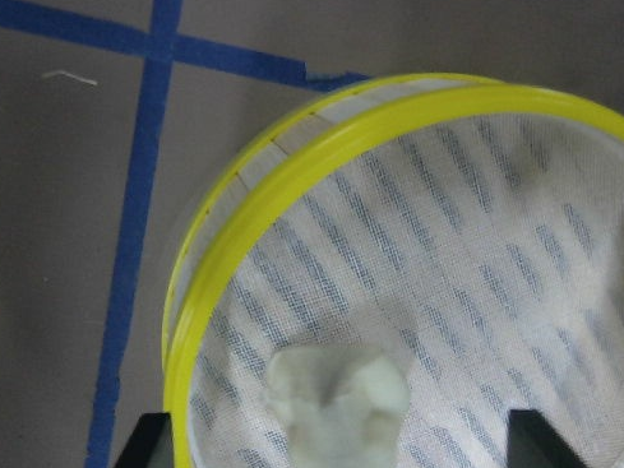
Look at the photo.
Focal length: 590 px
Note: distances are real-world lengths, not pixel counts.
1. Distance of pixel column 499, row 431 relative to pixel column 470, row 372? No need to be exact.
37 mm.
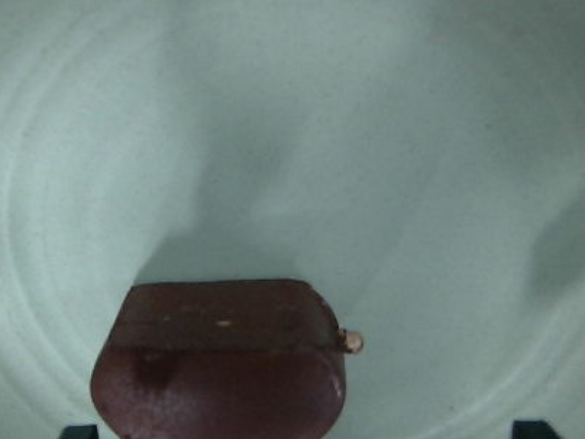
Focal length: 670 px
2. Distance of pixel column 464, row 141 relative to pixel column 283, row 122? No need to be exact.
44 mm.
